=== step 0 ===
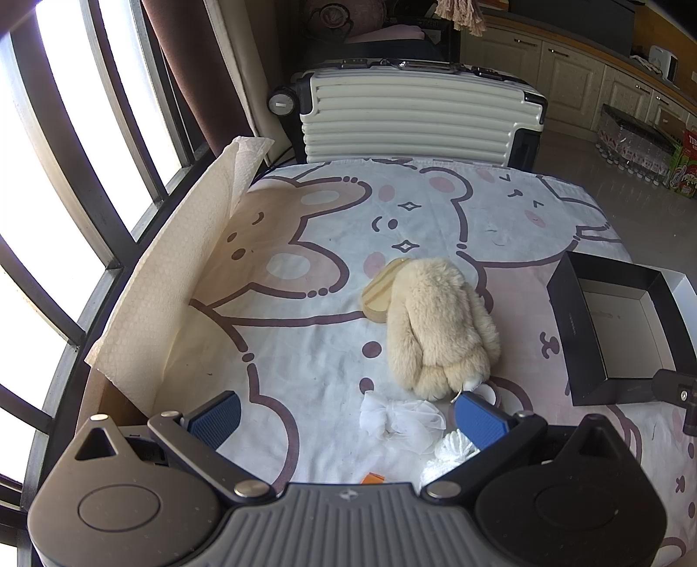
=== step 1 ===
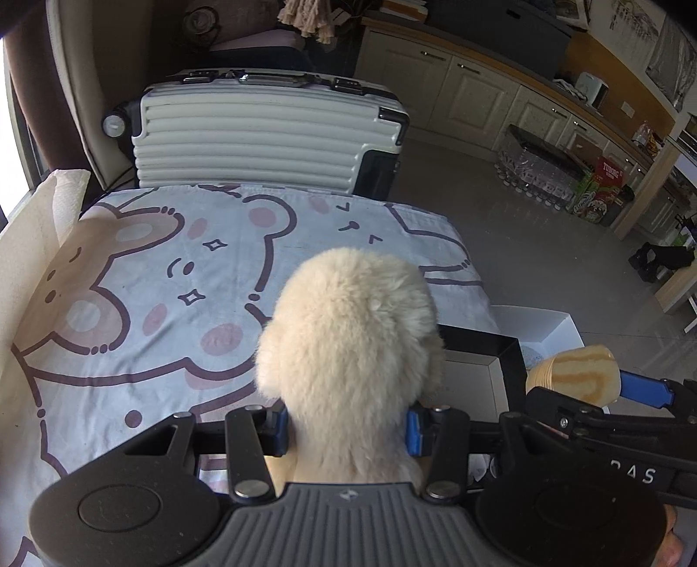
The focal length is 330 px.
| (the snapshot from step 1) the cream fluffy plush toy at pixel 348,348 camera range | 11.4 centimeters. |
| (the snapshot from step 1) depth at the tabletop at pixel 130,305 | 35.8 centimeters. |
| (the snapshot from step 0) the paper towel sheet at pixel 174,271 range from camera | 33.4 centimeters. |
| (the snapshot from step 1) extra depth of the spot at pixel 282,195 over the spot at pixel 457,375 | 13.4 centimeters. |
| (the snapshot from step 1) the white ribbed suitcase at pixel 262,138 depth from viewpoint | 47.1 centimeters. |
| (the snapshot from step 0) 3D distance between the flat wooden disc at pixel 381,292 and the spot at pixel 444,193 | 27.5 centimeters. |
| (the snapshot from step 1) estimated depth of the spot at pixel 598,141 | 117.0 centimeters. |
